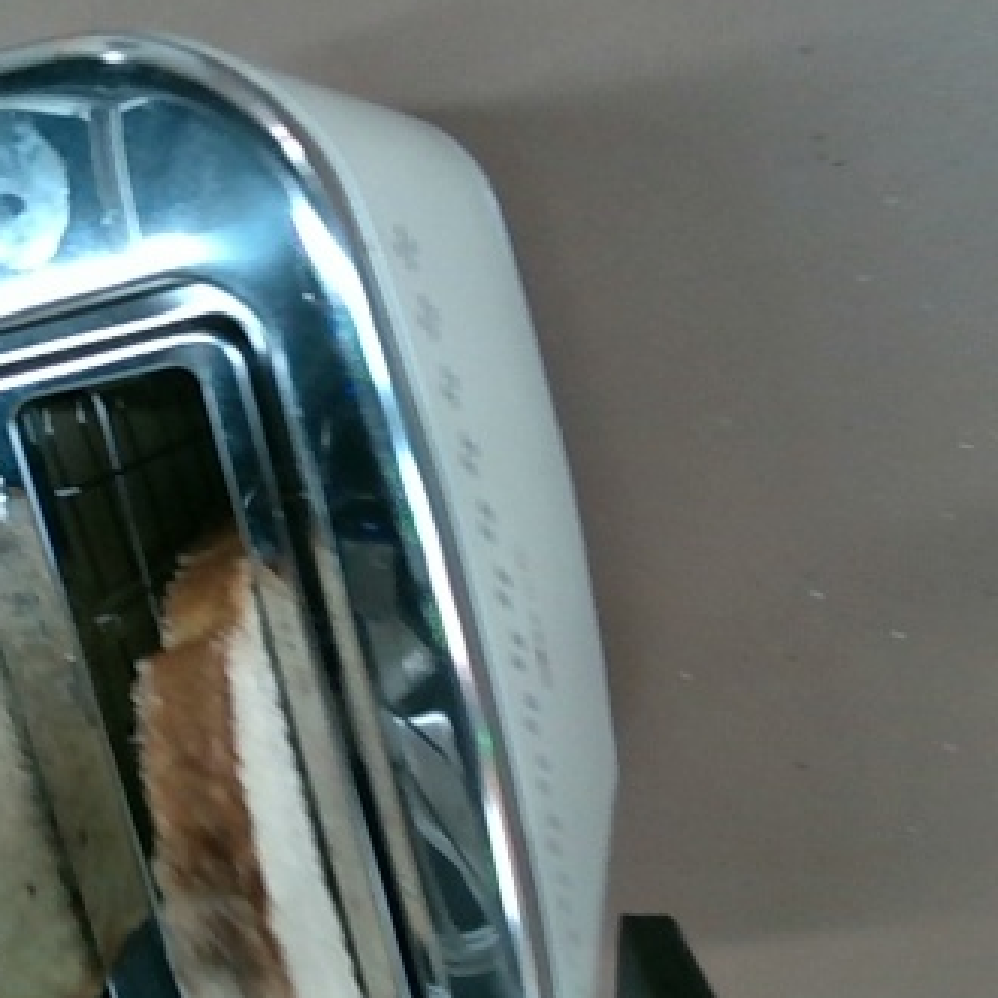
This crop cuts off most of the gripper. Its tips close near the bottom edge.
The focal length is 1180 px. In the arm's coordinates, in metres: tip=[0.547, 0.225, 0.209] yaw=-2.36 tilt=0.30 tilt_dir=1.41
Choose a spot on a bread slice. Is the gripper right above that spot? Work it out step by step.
Bread slice: at (264, 969)
Where the gripper would land: (377, 809)
Offset right in the picture ≈ -0.010 m
Offset up in the picture ≈ -0.010 m
Picture right, in the arm's axes = (cos(yaw), sin(yaw)) = (cos(-2.36), sin(-2.36)) = (-0.710, -0.704)
Picture up, in the arm's axes = (-sin(yaw), cos(yaw)) = (0.704, -0.710)
Move = offset right * picture right + offset up * picture up = -0.010 * (-0.710, -0.704) + (-0.010) * (0.704, -0.710) = (0.000, 0.014) m
Goal = tip + move = (0.547, 0.225) + (0.000, 0.014) = (0.547, 0.239) m
Length of the move = sqrt(0.000^2 + 0.014^2) = 0.014 m
Lined up (within 0.02 m)? 0.014 < 0.02, so yes
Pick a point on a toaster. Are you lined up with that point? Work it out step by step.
Toaster: at (149, 288)
Where the gripper would land: (377, 809)
Offset right in the picture ≈ -0.036 m
Offset up in the picture ≈ 0.089 m
Picture right, in the arm's axes = (cos(yaw), sin(yaw)) = (cos(-2.36), sin(-2.36)) = (-0.710, -0.704)
Picture up, in the arm's axes = (-sin(yaw), cos(yaw)) = (0.704, -0.710)
Move = offset right * picture right + offset up * picture up = -0.036 * (-0.710, -0.704) + 0.089 * (0.704, -0.710) = (0.088, -0.038) m
Goal = tip + move = (0.547, 0.225) + (0.088, -0.038) = (0.635, 0.187) m
Length of the move = sqrt(0.088^2 + (-0.038)^2) = 0.096 m
Lined up (within 0.02 m)? 0.096 >= 0.02, so no
